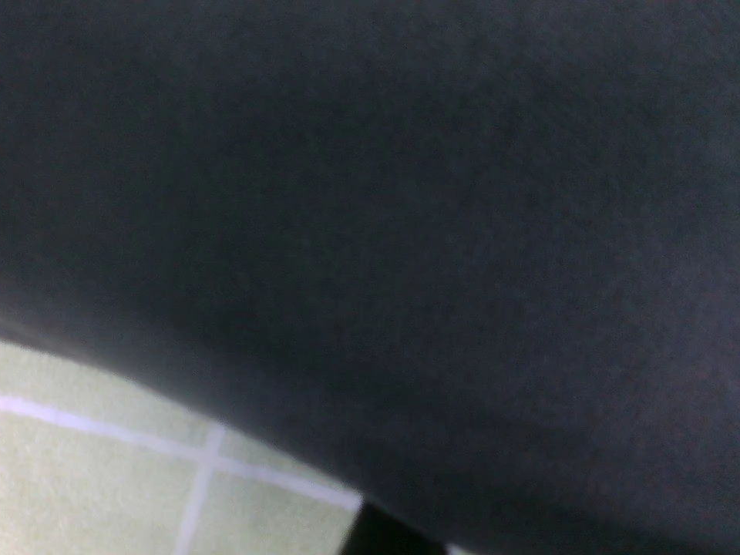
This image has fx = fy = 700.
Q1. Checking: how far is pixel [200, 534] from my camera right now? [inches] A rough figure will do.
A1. approx. 5 in

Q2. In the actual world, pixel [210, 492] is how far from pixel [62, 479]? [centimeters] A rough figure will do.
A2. approx. 3 cm

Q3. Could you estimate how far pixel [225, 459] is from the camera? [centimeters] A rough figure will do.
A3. approx. 13 cm

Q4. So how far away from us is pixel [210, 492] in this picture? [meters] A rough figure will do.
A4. approx. 0.13 m

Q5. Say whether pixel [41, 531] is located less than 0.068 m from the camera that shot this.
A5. nope

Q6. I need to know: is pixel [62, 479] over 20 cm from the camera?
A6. nope

